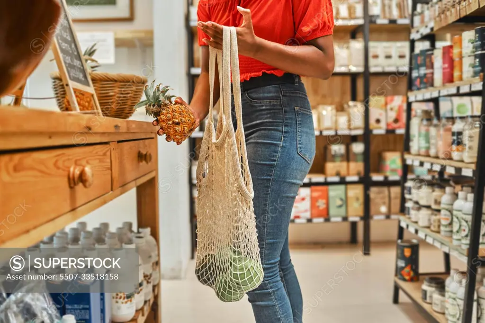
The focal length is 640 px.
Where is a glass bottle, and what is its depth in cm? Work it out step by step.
Location: (471, 139)
Opposite edges: (469, 162), (473, 115)
Apparent size = √((473 − 469)² + (162 − 115)²) = 47 px
Physical size ≈ 17.0 cm
Depth = focal length × physical size / apparent size = 640 × 17.0 / 47 = 231.5 cm
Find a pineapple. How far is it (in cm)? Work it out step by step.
Location: (167, 113)
Opposite edges: (145, 86), (188, 137)
Apparent size = √((188 − 145)² + (137 − 86)²) = 67 px
Physical size ≈ 17.6 cm
Depth = focal length × physical size / apparent size = 640 × 17.6 / 67 = 168.1 cm
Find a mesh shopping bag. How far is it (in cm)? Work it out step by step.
Location: (226, 189)
Opposite edges: (224, 26), (228, 300)
Apparent size = √((228 − 224)² + (300 − 26)²) = 274 px
Physical size ≈ 70.1 cm
Depth = focal length × physical size / apparent size = 640 × 70.1 / 274 = 163.7 cm
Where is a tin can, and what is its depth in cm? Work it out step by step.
Location: (408, 260)
Opposite edges: (407, 240), (408, 281)
Apparent size = √((408 − 407)² + (281 − 240)²) = 41 px
Physical size ≈ 18.5 cm
Depth = focal length × physical size / apparent size = 640 × 18.5 / 41 = 288.8 cm
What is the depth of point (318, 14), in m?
1.686
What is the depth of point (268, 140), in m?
1.686
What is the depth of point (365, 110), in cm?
387.3
